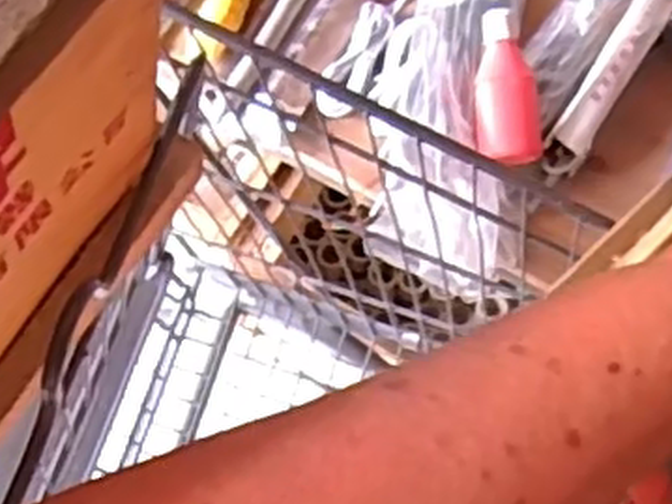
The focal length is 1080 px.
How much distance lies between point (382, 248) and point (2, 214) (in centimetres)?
47.2

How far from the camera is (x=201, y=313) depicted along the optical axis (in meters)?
0.951

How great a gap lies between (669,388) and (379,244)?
1.782ft

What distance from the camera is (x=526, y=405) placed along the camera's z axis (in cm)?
23.2

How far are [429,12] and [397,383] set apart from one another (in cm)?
68.4

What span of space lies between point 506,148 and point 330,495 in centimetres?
62.8

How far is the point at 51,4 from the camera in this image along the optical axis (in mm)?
224

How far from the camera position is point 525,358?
0.784ft

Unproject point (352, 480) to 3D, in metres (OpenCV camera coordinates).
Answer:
(0.004, 0.048, 0.222)

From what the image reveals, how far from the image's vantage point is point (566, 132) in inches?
33.03

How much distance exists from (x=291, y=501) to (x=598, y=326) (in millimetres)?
79

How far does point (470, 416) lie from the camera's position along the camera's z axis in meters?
0.229

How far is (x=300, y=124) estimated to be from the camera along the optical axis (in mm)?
861

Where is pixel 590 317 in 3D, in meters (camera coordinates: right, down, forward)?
(0.057, 0.015, 0.242)

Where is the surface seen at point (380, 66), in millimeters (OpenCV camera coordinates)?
(36, -146, 870)

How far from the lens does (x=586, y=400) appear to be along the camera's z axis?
0.771ft

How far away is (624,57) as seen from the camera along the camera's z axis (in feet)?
2.815
